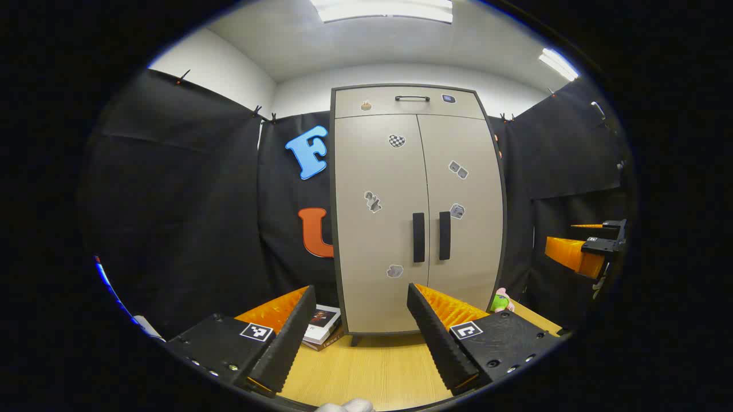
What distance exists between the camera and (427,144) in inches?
18.65

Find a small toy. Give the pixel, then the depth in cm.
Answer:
[501,300], 52.5 cm

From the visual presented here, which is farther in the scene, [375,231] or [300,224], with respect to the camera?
[300,224]

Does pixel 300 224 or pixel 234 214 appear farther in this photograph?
pixel 300 224

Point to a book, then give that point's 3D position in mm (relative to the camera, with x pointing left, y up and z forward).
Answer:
[320,326], at (179, -547, 588)

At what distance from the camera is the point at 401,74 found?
4.491 feet

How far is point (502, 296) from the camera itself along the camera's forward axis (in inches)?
21.47

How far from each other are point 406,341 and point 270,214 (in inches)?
38.88

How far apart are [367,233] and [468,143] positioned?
43.1 cm

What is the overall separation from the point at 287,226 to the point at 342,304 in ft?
1.990

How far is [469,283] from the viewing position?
1.522ft

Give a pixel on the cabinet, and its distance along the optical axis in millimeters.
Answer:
(418,217), 448 millimeters

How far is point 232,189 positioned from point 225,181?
6.1 centimetres

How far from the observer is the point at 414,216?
1.476 ft

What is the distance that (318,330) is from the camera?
1.832ft

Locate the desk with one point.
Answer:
(372, 372)

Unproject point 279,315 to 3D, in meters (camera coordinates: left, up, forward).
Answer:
(0.055, -0.078, 0.090)

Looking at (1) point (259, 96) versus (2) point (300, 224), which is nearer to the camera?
(2) point (300, 224)

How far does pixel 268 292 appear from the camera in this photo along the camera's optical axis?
33.20 inches

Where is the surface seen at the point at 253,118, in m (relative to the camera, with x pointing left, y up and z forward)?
(0.671, 0.618, 0.836)

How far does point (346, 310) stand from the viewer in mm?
500
